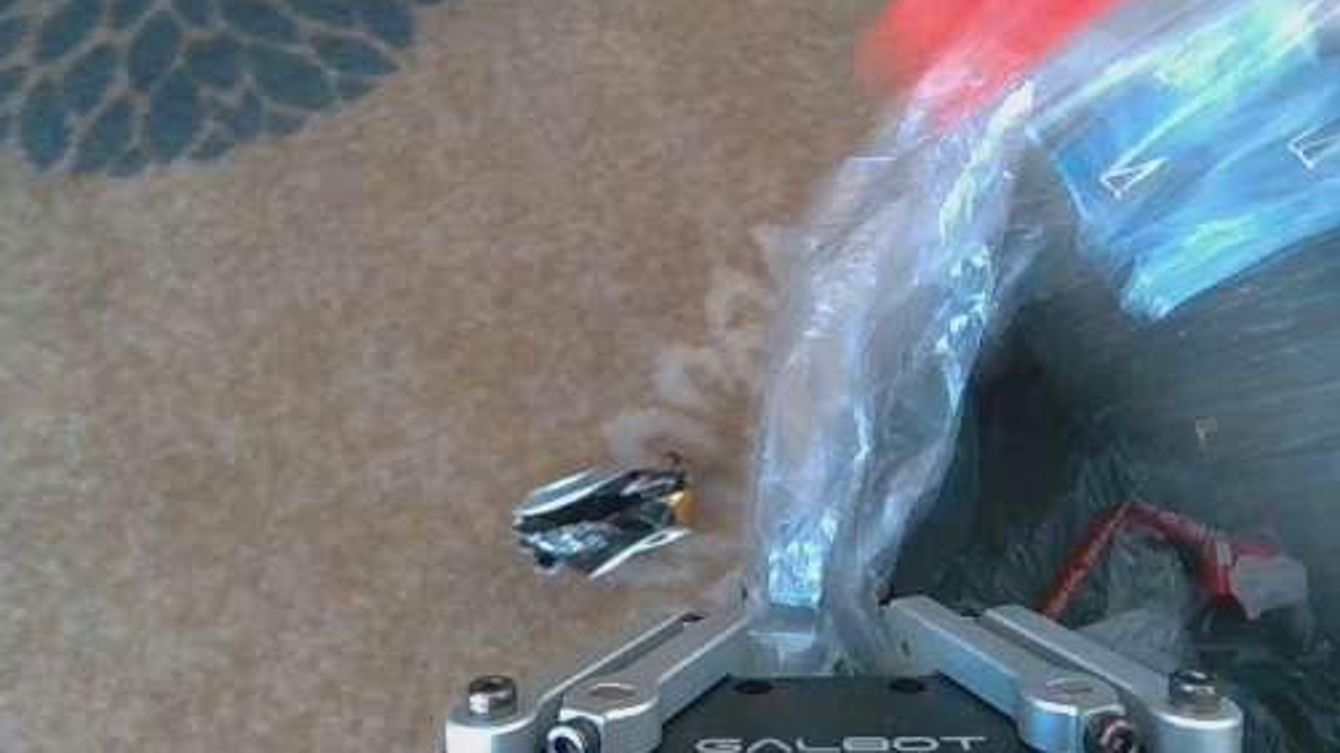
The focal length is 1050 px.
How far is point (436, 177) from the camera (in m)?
0.575
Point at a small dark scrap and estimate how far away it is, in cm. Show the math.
Position in the image: (604, 514)
Endpoints: (514, 536), (688, 510)
Apparent size = √((688 − 514)² + (536 − 510)²) = 176 px
True size ≈ 7.6 cm
Depth = focal length × true size ÷ apparent size = 1050 × 7.6 ÷ 176 = 45.3 cm
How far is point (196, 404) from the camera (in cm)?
50.8
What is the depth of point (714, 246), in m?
0.571
